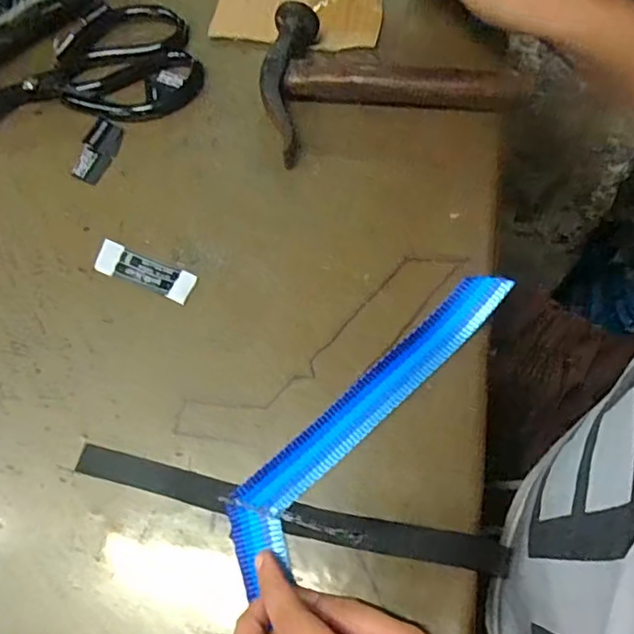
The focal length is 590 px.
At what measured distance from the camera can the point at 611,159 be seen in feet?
2.188

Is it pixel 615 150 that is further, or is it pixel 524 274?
pixel 524 274

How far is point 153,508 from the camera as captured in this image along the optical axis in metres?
0.307

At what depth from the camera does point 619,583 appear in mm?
209

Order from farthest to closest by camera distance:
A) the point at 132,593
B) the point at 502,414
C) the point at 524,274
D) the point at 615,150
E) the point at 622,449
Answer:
the point at 524,274
the point at 615,150
the point at 502,414
the point at 132,593
the point at 622,449

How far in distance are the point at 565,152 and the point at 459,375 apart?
17.46 inches

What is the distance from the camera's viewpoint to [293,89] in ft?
1.337

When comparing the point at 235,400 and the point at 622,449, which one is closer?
the point at 622,449

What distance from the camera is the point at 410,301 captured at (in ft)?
1.169

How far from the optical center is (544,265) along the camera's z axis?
87.1 centimetres

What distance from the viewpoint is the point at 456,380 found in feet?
1.108

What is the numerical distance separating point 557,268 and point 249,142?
60.8cm

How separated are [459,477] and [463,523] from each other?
0.023 metres

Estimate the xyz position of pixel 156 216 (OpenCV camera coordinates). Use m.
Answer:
(-0.105, -0.066, 0.386)

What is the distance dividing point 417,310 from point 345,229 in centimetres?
7.1

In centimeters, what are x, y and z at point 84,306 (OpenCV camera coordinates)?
(-14.2, -0.7, 35.9)

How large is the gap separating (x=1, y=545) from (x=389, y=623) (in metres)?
0.198

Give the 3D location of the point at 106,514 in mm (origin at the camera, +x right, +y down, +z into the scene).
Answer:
(-109, 103, 306)

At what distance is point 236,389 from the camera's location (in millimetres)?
334

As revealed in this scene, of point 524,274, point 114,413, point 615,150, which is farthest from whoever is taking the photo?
point 524,274

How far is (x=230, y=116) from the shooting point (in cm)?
42.3

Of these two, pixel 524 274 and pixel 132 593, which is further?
pixel 524 274

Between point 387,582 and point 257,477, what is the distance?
8.3cm
